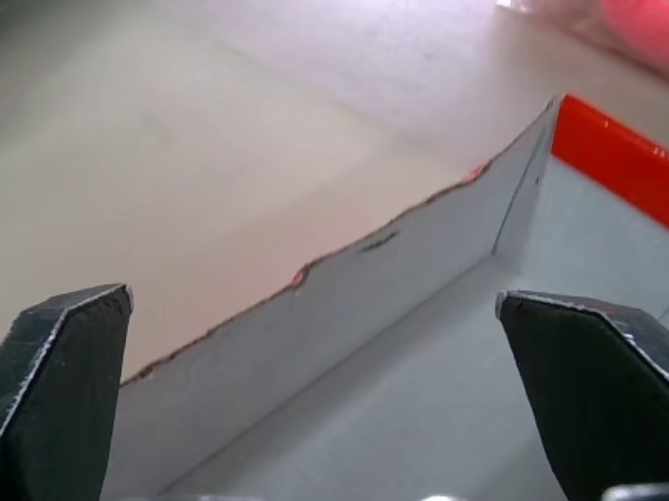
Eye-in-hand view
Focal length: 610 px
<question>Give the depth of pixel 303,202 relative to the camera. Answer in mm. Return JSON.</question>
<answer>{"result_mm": 262}</answer>
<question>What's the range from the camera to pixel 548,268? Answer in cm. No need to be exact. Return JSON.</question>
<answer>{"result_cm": 23}</answer>
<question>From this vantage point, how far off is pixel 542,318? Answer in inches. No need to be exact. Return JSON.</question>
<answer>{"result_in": 4}</answer>
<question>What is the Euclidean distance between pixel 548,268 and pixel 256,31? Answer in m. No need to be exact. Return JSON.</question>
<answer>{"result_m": 0.21}</answer>
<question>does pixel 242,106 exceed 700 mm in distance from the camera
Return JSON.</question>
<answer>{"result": false}</answer>
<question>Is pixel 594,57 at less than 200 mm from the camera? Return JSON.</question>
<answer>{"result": false}</answer>
